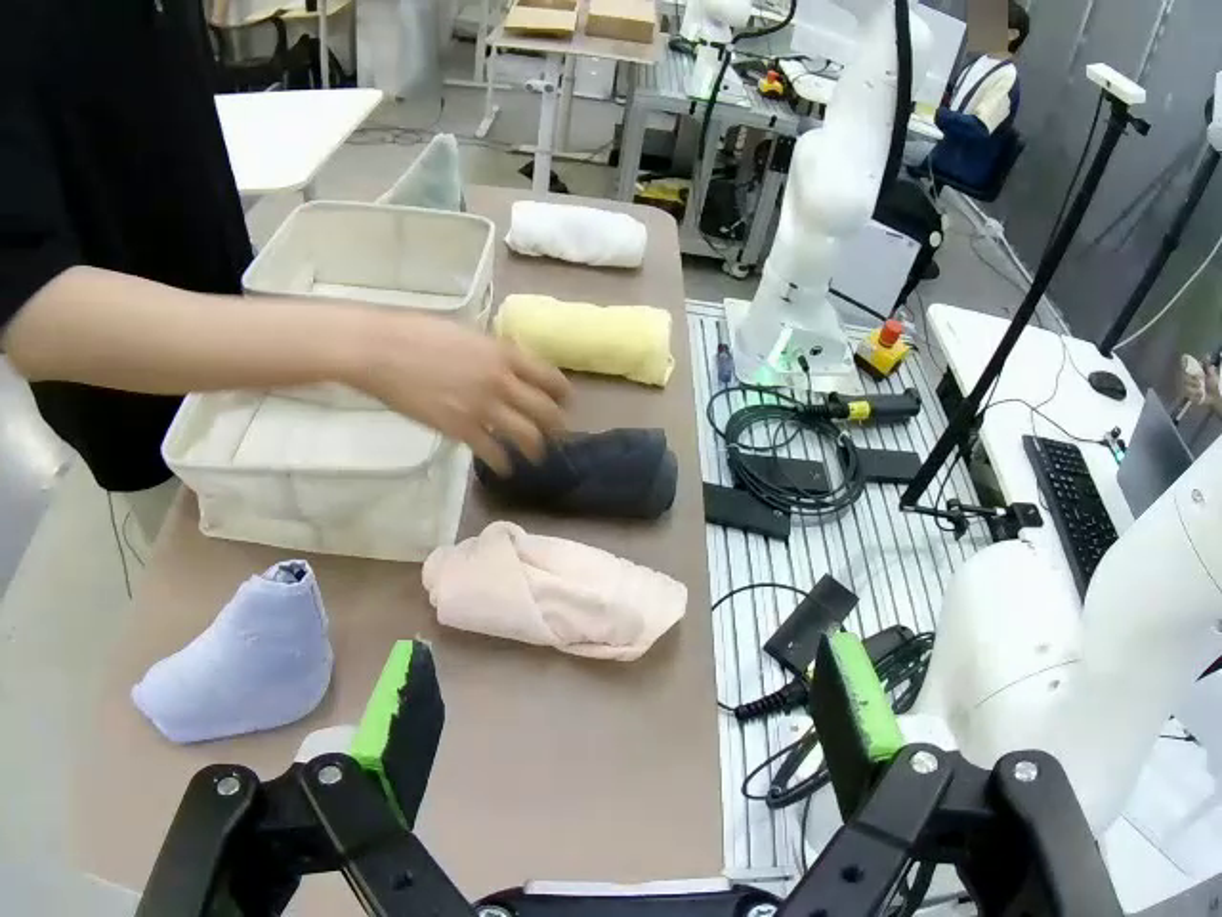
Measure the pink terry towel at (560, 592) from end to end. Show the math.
True span ≈ 23.7 cm
Endpoints: (426, 562), (676, 618)
Apparent span = √((676 - 426)² + (618 - 562)²) = 256 px
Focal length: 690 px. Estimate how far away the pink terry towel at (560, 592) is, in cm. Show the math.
Distance from the camera = focal length × true span / apparent span = 690 × 23.7 / 256 = 63.9 cm
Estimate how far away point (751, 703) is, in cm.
76.4
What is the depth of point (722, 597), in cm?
86.0
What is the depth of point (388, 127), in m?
3.180
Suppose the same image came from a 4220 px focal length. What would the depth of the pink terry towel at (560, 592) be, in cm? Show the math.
Distance from the camera = focal length × true span / apparent span = 4220 × 23.7 / 256 = 390.7 cm
